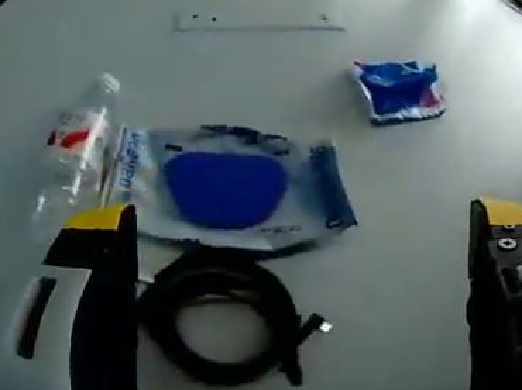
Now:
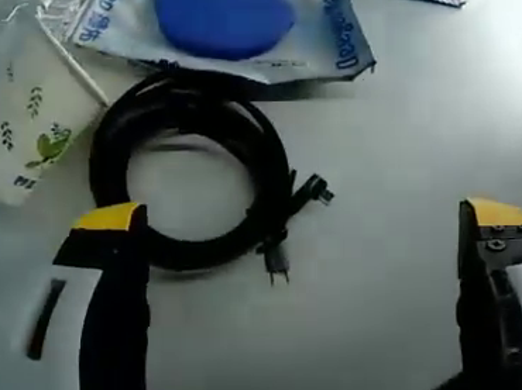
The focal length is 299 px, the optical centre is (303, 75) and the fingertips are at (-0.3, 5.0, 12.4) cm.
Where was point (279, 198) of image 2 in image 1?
[289, 335]
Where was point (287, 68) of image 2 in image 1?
[286, 233]
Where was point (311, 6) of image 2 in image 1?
[301, 164]
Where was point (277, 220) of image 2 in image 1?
[290, 348]
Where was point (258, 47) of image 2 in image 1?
[260, 216]
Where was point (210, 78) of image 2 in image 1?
[228, 251]
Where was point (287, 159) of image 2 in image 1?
[294, 307]
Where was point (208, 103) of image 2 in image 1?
[228, 272]
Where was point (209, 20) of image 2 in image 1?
[216, 195]
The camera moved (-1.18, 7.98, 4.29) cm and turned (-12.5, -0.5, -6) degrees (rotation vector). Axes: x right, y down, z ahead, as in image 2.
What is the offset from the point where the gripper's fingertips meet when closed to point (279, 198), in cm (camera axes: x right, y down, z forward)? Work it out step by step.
Match in image 1: (289, 335)
Lens distortion: too large to triangulate
Depth by eye ≈ 14.1 cm
Right of the camera ≈ -1.2 cm
Down from the camera ≈ 6.2 cm
From the fingertips = (right, down, depth) - fingertips = (-1.2, 6.2, 14.1) - (-0.3, 5.0, 12.4) = (-0.9, 1.2, 1.7) cm
Would closing now pinch that exact spot? no
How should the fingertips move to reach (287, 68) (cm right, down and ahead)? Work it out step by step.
Match in image 1: (286, 233)
Lens distortion: too large to triangulate
Depth by eye ≈ 19.6 cm
Right of the camera = (x - centre x) × depth / focal length = (287 - 303) × 19.6 / 299 = -1.0 cm
Down from the camera = (y - centre y) × depth / focal length = (68 - 75) × 19.6 / 299 = -0.5 cm
From the fingertips = (right, down, depth) - fingertips = (-1.0, -0.5, 19.6) - (-0.3, 5.0, 12.4) = (-0.7, -5.5, 7.2) cm
Would closing now pinch that exact spot? no
